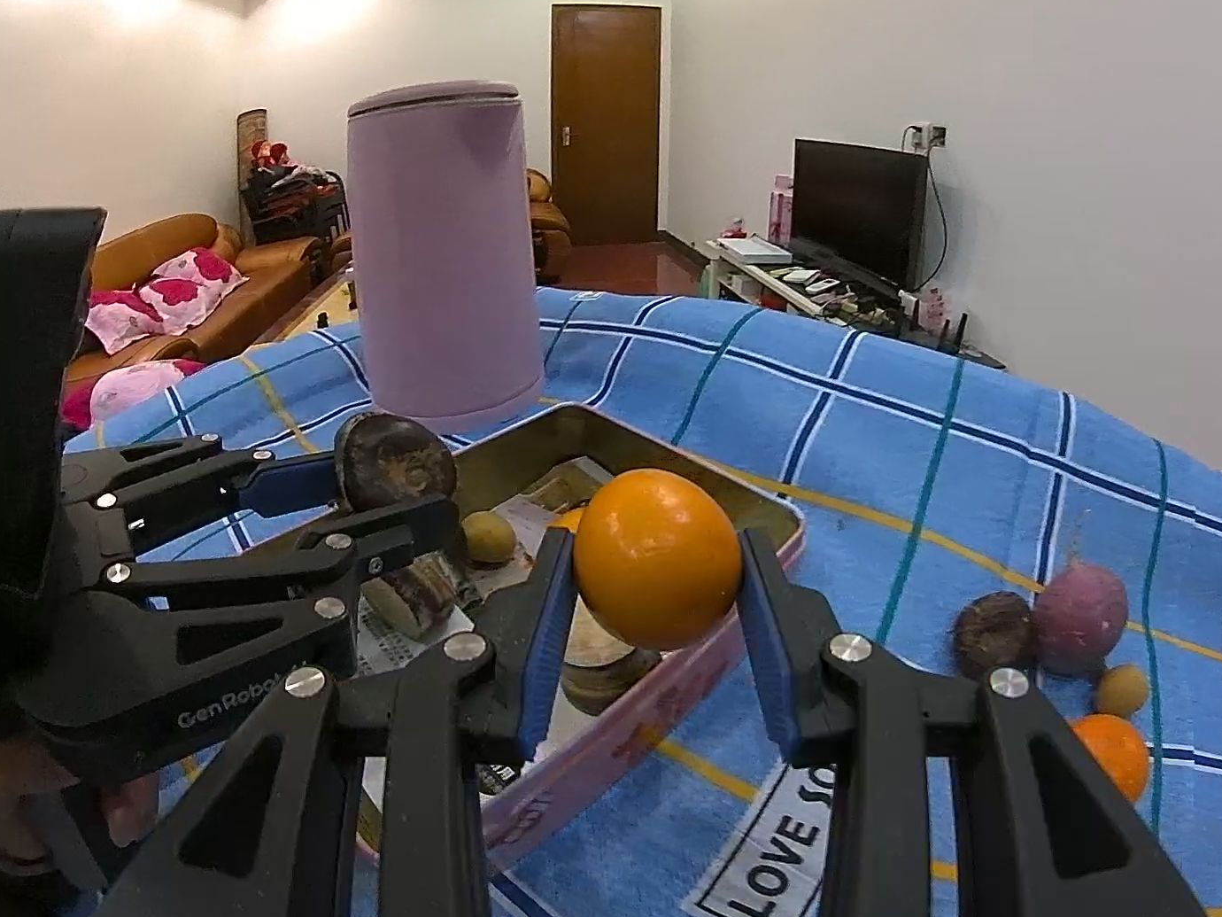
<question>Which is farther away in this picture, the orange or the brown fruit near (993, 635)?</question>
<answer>The brown fruit is further away.</answer>
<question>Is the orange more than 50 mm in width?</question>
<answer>No</answer>
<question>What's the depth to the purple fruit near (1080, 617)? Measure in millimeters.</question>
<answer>Maybe 159 mm.</answer>
